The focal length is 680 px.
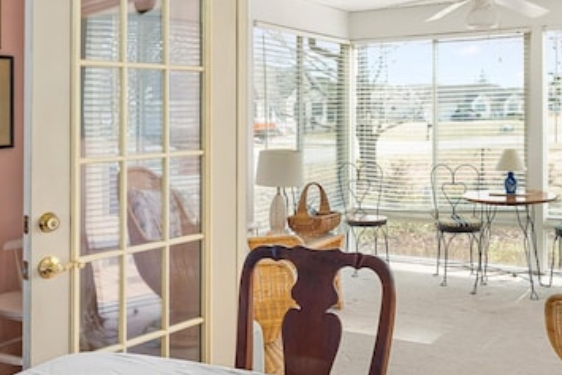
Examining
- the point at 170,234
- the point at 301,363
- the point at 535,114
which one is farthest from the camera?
the point at 535,114

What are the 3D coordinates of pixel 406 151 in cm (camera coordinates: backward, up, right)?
(-726, 39, 135)

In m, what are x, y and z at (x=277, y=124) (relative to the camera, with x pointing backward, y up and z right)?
(-6.29, 0.59, -0.03)

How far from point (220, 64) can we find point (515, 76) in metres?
4.57

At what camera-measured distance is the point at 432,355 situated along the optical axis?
4.36m

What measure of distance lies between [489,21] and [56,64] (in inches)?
137

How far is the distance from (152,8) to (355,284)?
436cm

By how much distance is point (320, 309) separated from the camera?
6.16 feet

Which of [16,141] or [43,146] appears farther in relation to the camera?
[16,141]

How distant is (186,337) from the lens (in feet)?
9.10

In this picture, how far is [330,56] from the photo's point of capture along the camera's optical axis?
23.3ft

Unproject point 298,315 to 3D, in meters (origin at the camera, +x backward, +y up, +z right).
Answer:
(-1.91, -0.35, 0.05)

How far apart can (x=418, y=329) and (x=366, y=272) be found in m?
1.94

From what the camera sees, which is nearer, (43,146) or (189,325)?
(43,146)

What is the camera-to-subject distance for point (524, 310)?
535cm

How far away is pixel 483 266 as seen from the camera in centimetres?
682

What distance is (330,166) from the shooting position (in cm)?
726

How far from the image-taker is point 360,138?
296 inches

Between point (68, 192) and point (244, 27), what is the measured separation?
104 cm

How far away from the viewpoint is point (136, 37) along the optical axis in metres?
2.49

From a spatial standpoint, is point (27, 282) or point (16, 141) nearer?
point (27, 282)

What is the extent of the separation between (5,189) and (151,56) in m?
1.06

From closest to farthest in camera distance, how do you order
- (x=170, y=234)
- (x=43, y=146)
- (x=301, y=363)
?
(x=301, y=363) < (x=43, y=146) < (x=170, y=234)
